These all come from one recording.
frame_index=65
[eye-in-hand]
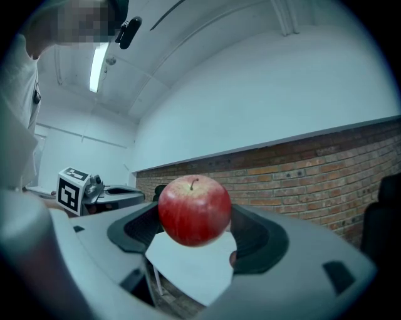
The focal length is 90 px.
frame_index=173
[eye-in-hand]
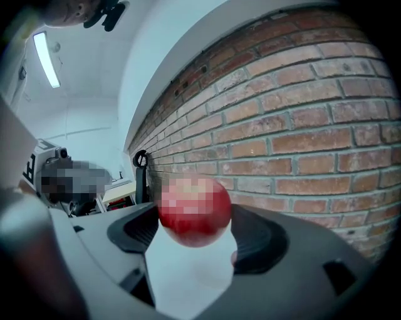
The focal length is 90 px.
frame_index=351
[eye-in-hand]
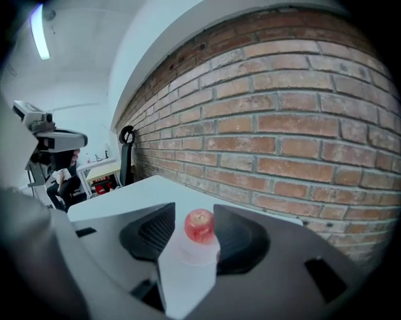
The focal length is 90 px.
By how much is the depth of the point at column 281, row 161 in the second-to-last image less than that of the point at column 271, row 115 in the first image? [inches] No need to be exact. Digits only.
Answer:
13
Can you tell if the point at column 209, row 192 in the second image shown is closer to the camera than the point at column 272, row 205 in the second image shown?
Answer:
yes
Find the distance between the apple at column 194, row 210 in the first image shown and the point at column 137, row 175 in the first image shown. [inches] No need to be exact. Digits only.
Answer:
103
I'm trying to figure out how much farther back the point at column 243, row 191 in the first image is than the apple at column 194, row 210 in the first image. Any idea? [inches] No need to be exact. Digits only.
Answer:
25
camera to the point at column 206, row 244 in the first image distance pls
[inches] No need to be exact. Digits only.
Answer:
3
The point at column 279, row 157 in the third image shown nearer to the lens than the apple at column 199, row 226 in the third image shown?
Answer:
no
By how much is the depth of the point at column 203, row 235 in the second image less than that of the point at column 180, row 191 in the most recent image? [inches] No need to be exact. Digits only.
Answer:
15
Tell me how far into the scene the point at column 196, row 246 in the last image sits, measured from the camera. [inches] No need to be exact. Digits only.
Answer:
7
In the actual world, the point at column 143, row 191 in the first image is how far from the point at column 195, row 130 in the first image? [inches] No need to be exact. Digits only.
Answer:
67
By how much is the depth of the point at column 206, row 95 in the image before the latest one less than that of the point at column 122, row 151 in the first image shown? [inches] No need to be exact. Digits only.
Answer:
68
